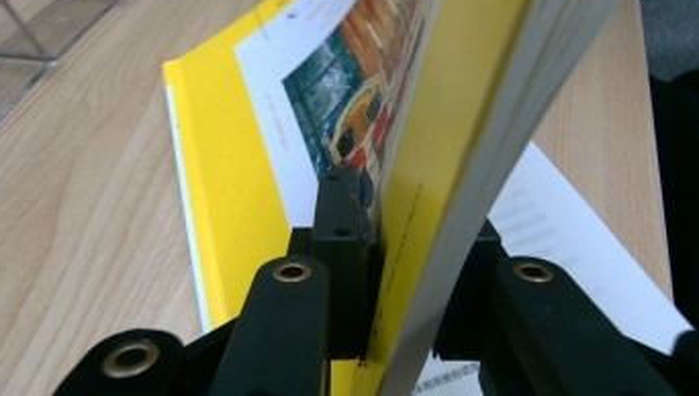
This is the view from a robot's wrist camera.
> How far away does point (552, 374) sit from the point where this was shot? Give it in cm. Leave out the unit.
5.3
> I'm trying to tell which is farther from the camera, point (328, 290) or point (78, 221).
point (78, 221)
> Which has the lower depth value, point (648, 172) or point (172, 37)?
point (648, 172)
> What's the camera depth reading for point (90, 76)? Give it in cm. Leave out the unit.
25.9
> Point (50, 54) is how far from the camera? Give it in cm. Leave out the unit.
27.3
> Please estimate how far point (648, 172) lies from point (328, 290). Give it in cm. Leave out the unit.
17.4
